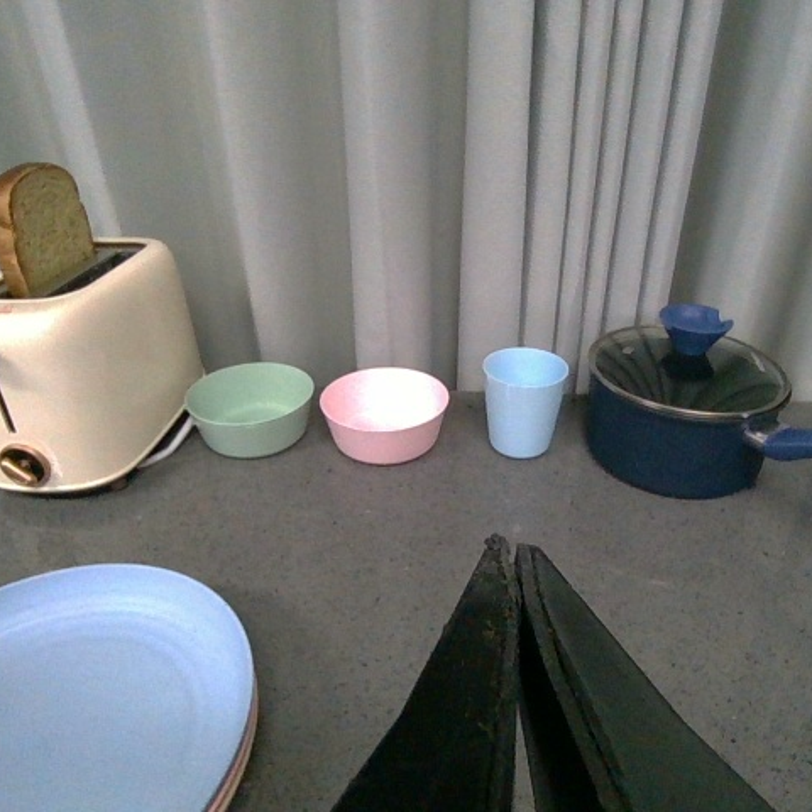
Q: Which one is closer up, the blue cup at pixel (525, 401) or the pink bowl at pixel (384, 415)? Use a full sentence.
A: Of the two, the blue cup at pixel (525, 401) and the pink bowl at pixel (384, 415), the one nearest the camera is the blue cup.
Q: Which one is more distant from the lens: the light blue plate at pixel (60, 685) or the pink plate at pixel (241, 745)? Use a full sentence.
A: Given the light blue plate at pixel (60, 685) and the pink plate at pixel (241, 745), the farther one from the lens is the light blue plate.
Q: What's the distance to the dark blue lidded saucepan at pixel (685, 415) from the camera position? Use a full sentence.
A: By my estimate, the dark blue lidded saucepan at pixel (685, 415) is 20.4 in from the camera.
Q: How wide do my fingers need to spread to hold the blue cup at pixel (525, 401)? Use a full sentence.
A: The real-world width of the blue cup at pixel (525, 401) is close to 2.6 in.
Q: What is the longest measurement of the blue cup at pixel (525, 401)? Use a full sentence.
A: The length of the blue cup at pixel (525, 401) is about 4.2 in.
